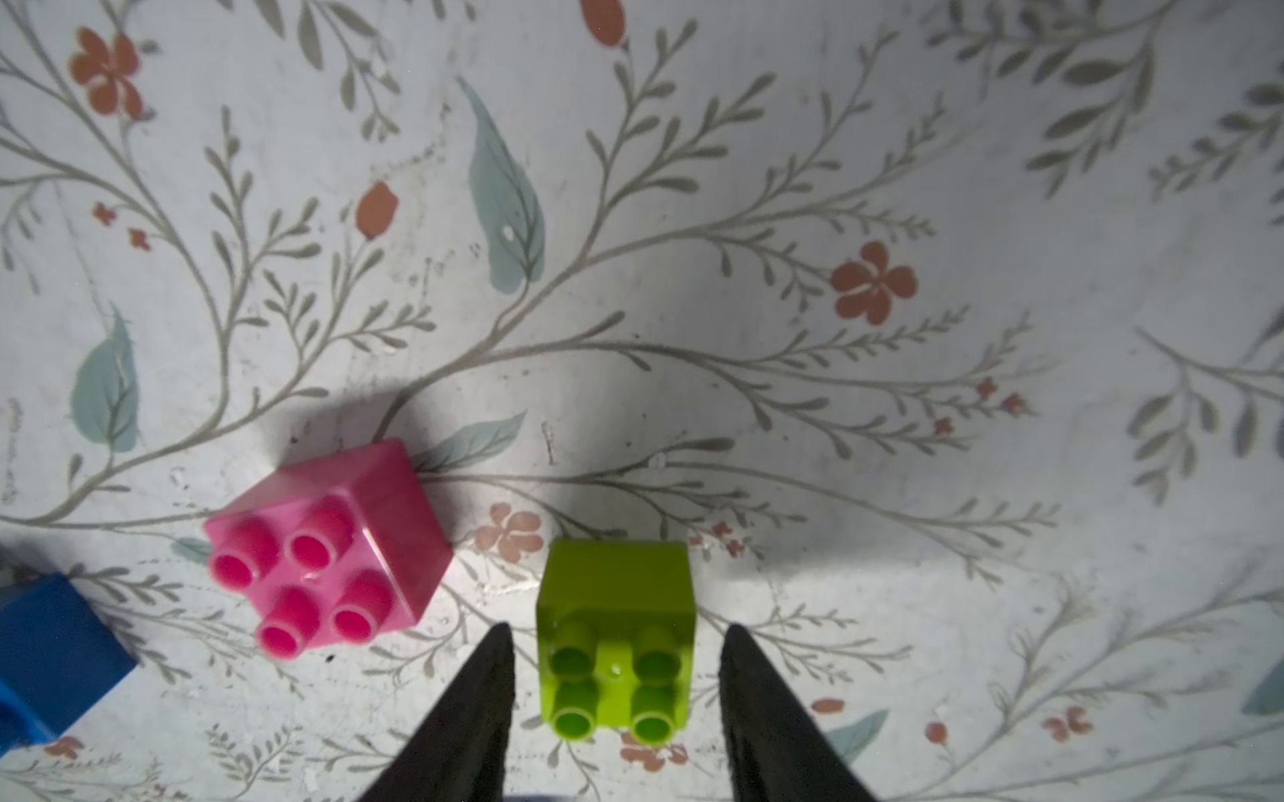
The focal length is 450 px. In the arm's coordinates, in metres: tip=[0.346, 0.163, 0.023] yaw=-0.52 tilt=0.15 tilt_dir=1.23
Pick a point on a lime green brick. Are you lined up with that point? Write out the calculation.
Lime green brick: pixel (616, 597)
Going straight down, the gripper lands at: (626, 649)
Error right in the picture ≈ -0.002 m
Error up in the picture ≈ 0.014 m
Picture right, in the arm's axes = (cos(yaw), sin(yaw)) = (cos(-0.52), sin(-0.52)) = (0.868, -0.497)
Picture up, in the arm's axes = (-sin(yaw), cos(yaw)) = (0.497, 0.868)
Move = error right · picture right + error up · picture up = -0.002 · (0.868, -0.497) + 0.014 · (0.497, 0.868) = (0.005, 0.013) m
Target = tip + move = (0.346, 0.163) + (0.005, 0.013) = (0.351, 0.176) m
Distance to move = √(0.005² + 0.013²) = 0.014 m
Lined up (within 0.02 m)? 0.014 < 0.02, so yes
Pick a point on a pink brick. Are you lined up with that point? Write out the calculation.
Pink brick: pixel (327, 549)
Going straight down, the gripper lands at: (626, 649)
Error right in the picture ≈ -0.052 m
Error up in the picture ≈ 0.029 m
Picture right, in the arm's axes = (cos(yaw), sin(yaw)) = (cos(-0.52), sin(-0.52)) = (0.868, -0.497)
Picture up, in the arm's axes = (-sin(yaw), cos(yaw)) = (0.497, 0.868)
Move = error right · picture right + error up · picture up = -0.052 · (0.868, -0.497) + 0.029 · (0.497, 0.868) = (-0.031, 0.051) m
Target = tip + move = (0.346, 0.163) + (-0.031, 0.051) = (0.315, 0.214) m
Distance to move = √((-0.031)² + 0.051²) = 0.060 m
Lined up (within 0.02 m)? 0.060 ≥ 0.02, so no
